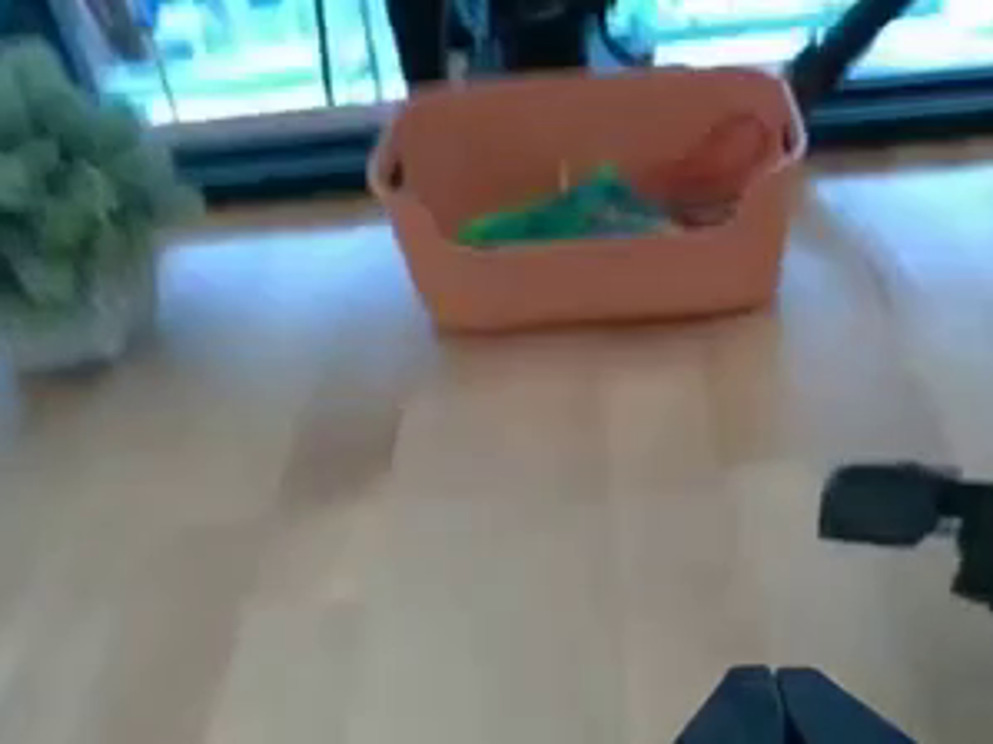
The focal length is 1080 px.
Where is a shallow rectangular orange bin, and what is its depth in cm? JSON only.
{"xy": [486, 141], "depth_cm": 59.1}
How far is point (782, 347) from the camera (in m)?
0.51
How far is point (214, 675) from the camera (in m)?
0.38
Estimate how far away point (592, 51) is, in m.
0.64
